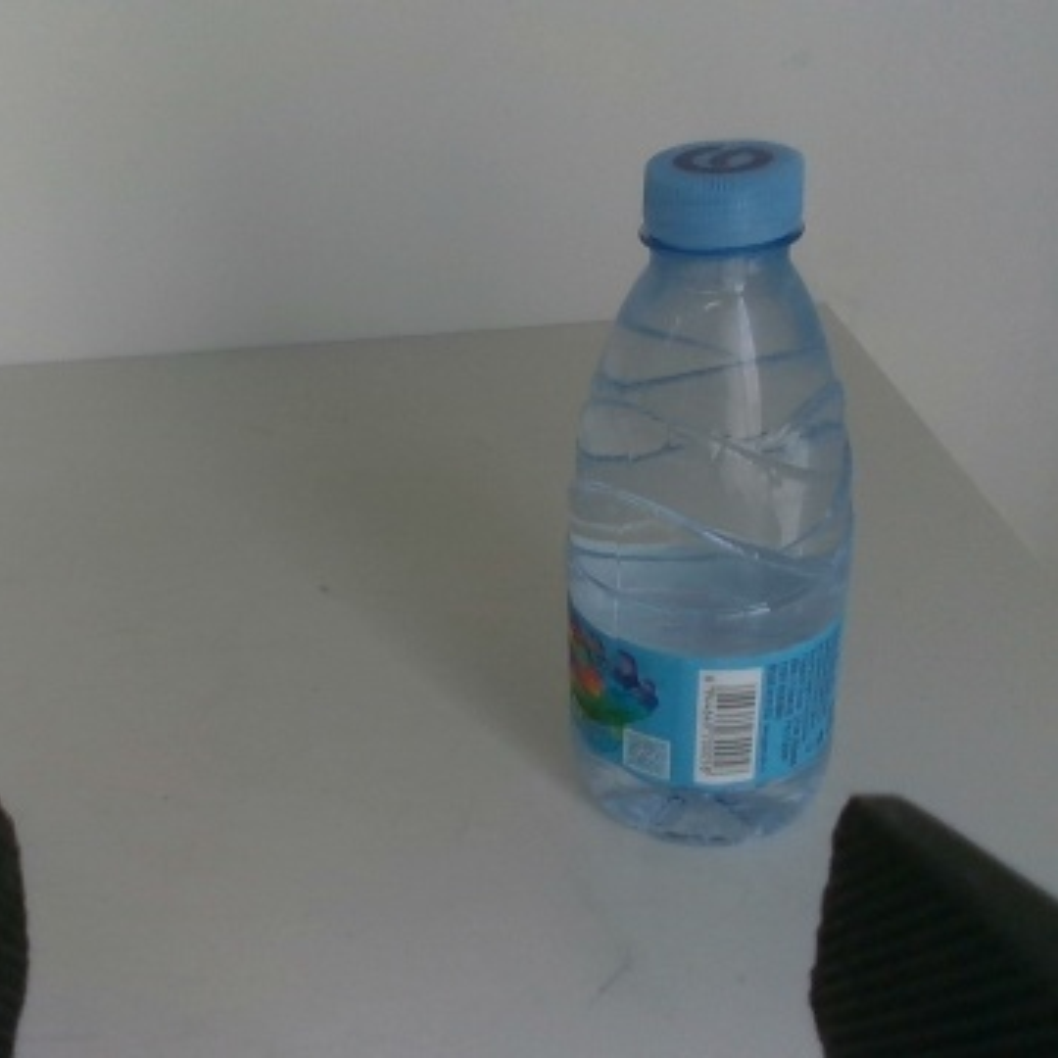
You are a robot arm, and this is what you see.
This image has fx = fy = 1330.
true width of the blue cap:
1.2 inches.
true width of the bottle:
2.5 inches.
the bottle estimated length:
6.7 inches.
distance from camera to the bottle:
11.5 inches.
